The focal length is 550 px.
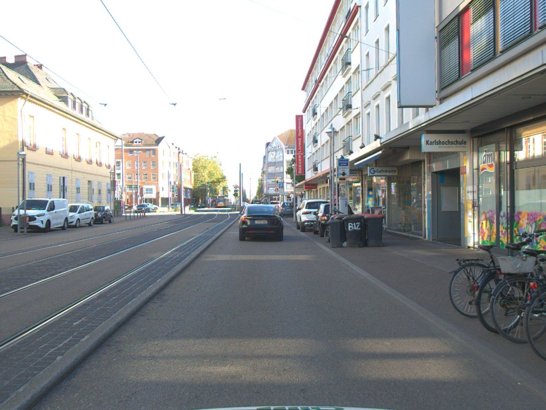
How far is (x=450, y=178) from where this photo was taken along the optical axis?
20309 mm

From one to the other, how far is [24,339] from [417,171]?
18.4m

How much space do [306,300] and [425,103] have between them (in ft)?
40.6

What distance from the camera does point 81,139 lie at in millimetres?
51845

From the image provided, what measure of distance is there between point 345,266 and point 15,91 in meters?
32.7

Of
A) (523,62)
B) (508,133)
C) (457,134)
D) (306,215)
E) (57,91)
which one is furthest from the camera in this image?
(57,91)

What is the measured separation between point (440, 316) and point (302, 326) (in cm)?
204

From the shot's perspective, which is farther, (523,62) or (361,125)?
(361,125)

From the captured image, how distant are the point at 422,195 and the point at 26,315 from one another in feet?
55.8

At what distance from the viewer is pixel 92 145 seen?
55.5 meters

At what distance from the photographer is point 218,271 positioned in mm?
12449

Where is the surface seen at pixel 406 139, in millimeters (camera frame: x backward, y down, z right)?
(-19118, -2175, 4629)

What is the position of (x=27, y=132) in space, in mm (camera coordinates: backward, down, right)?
(-39535, -4955, -17652)

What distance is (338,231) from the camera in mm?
19263

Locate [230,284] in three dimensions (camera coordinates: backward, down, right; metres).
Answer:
(-10.34, 1.42, -0.80)

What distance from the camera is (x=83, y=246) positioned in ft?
61.0

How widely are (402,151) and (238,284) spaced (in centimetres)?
1356

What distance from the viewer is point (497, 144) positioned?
14921 millimetres

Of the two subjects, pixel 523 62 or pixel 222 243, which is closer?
pixel 523 62

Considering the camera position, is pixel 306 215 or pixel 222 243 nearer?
pixel 222 243

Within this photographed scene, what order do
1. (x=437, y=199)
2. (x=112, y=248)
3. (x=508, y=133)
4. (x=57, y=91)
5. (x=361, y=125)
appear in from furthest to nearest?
(x=57, y=91) → (x=361, y=125) → (x=437, y=199) → (x=112, y=248) → (x=508, y=133)

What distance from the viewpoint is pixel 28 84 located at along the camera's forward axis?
44.4 m

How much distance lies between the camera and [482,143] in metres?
16.1
